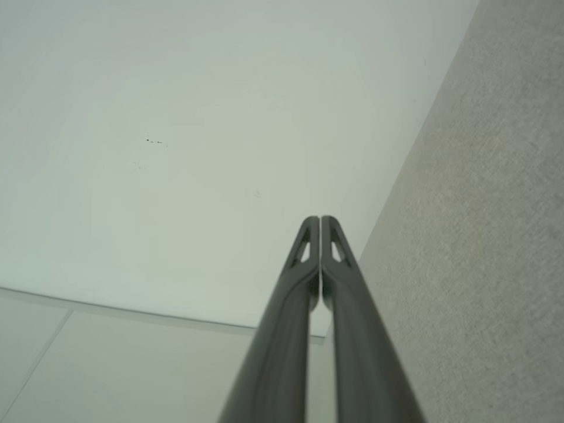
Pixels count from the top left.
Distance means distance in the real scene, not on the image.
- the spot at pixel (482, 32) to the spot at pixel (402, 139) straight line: 0.339 meters.
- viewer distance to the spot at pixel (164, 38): 0.569 meters.
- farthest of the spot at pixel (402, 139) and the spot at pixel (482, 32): The spot at pixel (402, 139).
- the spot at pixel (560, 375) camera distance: 0.132 meters.
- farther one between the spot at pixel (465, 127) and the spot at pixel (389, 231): The spot at pixel (389, 231).
